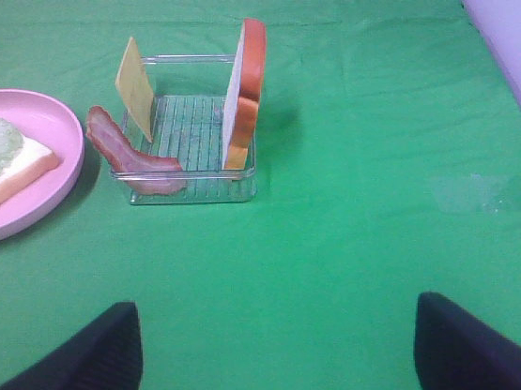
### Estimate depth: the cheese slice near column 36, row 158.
0.47 m.

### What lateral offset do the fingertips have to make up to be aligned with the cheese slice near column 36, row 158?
Left by 0.23 m.

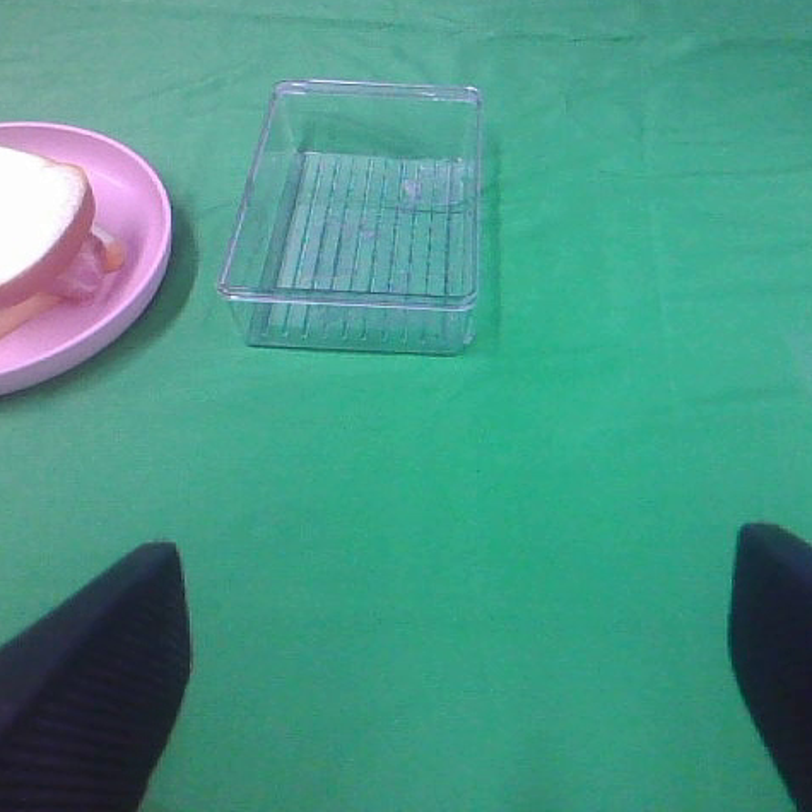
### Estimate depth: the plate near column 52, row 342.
0.46 m.

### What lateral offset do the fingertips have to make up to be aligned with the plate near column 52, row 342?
Left by 0.20 m.

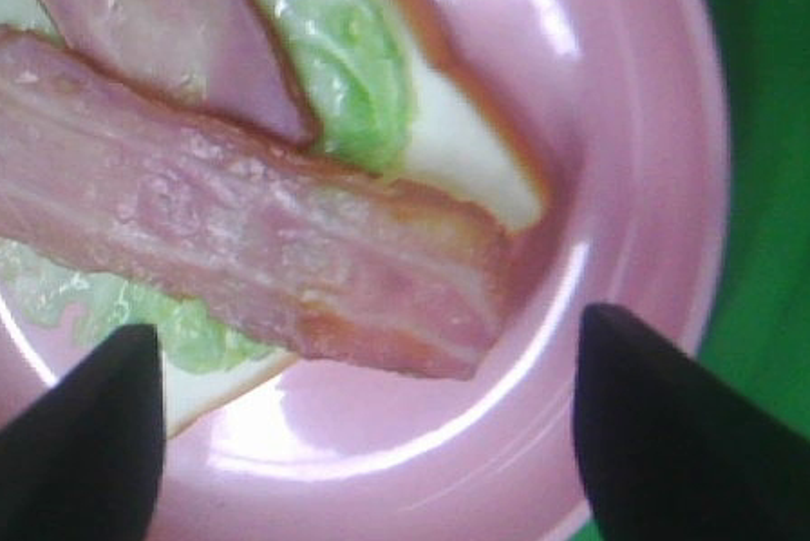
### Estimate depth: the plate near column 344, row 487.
0.22 m.

